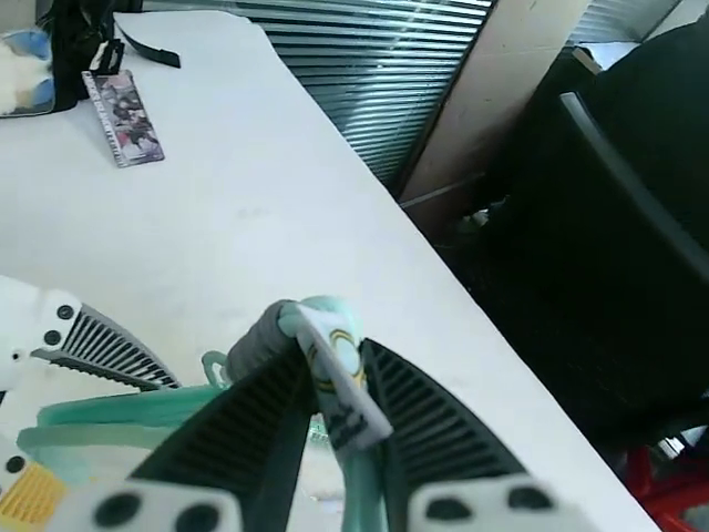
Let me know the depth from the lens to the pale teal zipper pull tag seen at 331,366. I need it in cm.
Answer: Roughly 11.2 cm
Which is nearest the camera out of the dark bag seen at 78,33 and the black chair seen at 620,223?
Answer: The dark bag
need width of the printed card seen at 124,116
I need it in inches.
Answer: Roughly 1.8 in
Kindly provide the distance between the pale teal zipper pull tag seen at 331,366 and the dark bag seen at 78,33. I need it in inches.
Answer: Roughly 19.4 in
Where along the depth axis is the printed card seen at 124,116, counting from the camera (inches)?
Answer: Roughly 19.7 in
